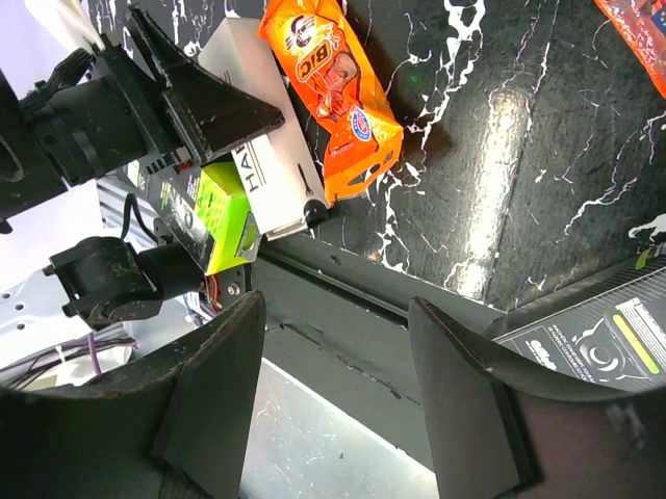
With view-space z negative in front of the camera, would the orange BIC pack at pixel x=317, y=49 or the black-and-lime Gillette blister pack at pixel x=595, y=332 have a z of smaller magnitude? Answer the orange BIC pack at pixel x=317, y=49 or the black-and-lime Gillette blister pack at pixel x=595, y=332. the black-and-lime Gillette blister pack
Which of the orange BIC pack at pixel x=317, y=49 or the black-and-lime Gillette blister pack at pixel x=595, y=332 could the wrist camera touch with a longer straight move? the orange BIC pack
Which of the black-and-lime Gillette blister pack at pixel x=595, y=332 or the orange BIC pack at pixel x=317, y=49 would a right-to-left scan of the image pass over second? the orange BIC pack
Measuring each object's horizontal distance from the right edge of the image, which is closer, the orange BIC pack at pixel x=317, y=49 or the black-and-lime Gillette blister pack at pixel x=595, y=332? the black-and-lime Gillette blister pack
